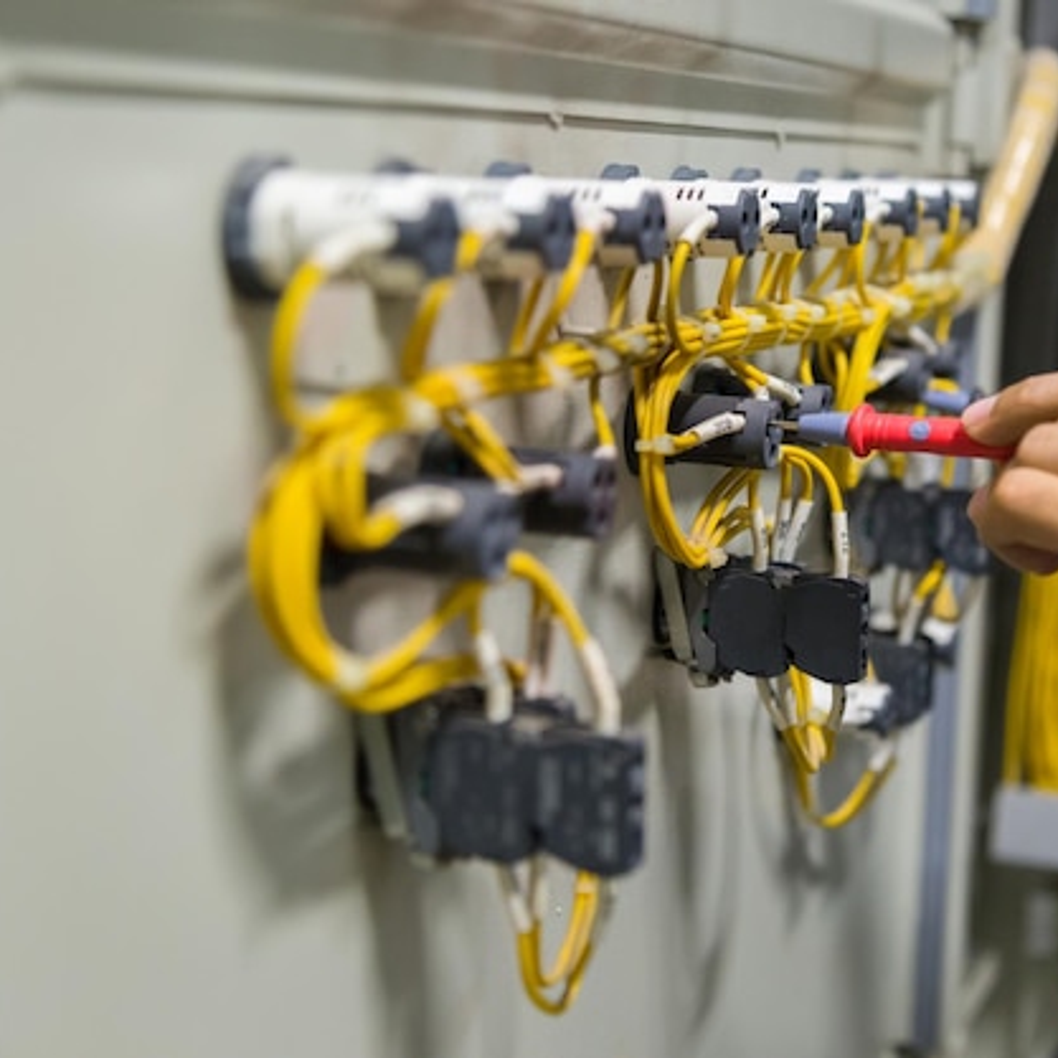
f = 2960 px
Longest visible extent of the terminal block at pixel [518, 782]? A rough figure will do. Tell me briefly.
55 mm.
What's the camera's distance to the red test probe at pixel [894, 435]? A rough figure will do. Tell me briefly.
About 719 mm from the camera.
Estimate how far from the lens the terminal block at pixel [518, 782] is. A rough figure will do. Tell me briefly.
Approximately 619 mm.
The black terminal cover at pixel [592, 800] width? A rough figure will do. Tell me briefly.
That'd be about 23 mm.
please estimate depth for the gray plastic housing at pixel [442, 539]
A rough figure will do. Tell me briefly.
Roughly 595 mm from the viewpoint.
